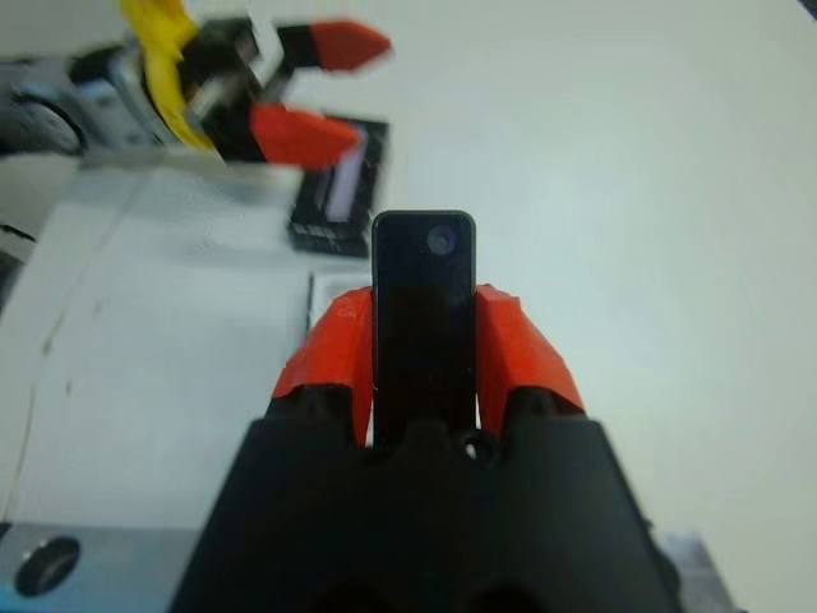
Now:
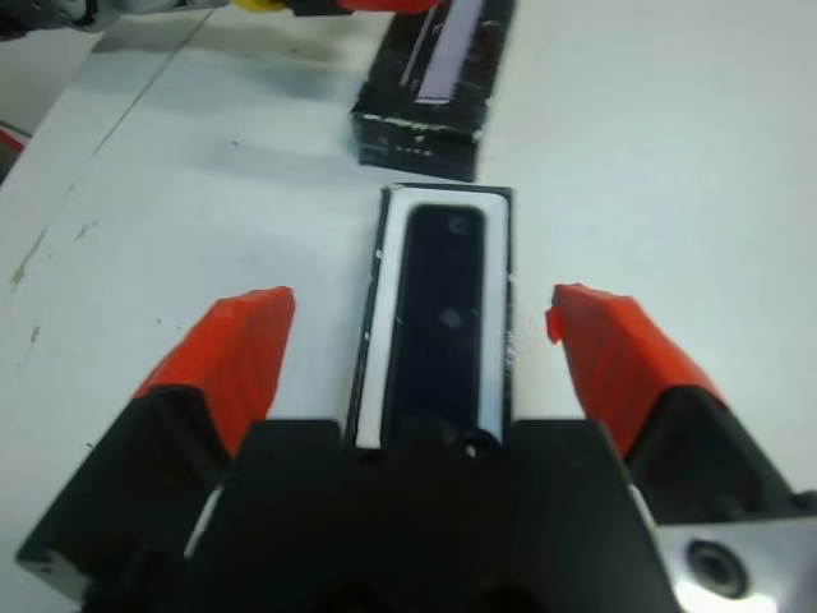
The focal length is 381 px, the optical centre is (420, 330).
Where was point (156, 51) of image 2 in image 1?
[132, 173]
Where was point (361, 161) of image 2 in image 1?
[296, 253]
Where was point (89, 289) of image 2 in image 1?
[106, 352]
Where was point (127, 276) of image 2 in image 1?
[134, 341]
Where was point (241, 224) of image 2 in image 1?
[214, 300]
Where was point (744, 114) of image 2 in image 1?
[534, 211]
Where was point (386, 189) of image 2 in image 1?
[311, 276]
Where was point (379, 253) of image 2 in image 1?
[311, 314]
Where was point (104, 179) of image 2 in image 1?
[105, 273]
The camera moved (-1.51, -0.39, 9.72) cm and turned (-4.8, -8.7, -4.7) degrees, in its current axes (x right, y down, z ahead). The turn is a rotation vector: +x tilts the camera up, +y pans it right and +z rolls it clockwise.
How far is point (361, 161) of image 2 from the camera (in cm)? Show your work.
In image 1: (296, 253)
Lens distortion: small
Without the rotation = (296, 253) rotated by (4.8, 8.7, 4.7) degrees = (363, 215)
Shift in y = 215 - 161 = 54 px
Pixels from centre = 215 - 330 = -115 px
Depth = (focal length × move down - pixels from centre × move ahead) / shift = (381 × (-0.39) - (-115) × 9.72) / 54 = (-148.59 - (-1117.8)) / 54 = 969.21 / 54 = 17.9 cm
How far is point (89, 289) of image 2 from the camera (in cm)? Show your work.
In image 1: (106, 352)
Lens distortion: small
Without the rotation = (106, 352) rotated by (4.8, 8.7, 4.7) degrees = (193, 298)
Shift in x = 193 - 89 = 104 px
Pixels from centre = 193 - 420 = -227 px
Depth = (focal length × move right - pixels from centre × move ahead) / shift = (381 × (-1.51) - (-227) × 9.72) / 104 = (-575.31 - (-2206.44)) / 104 = 1631.13 / 104 = 15.7 cm
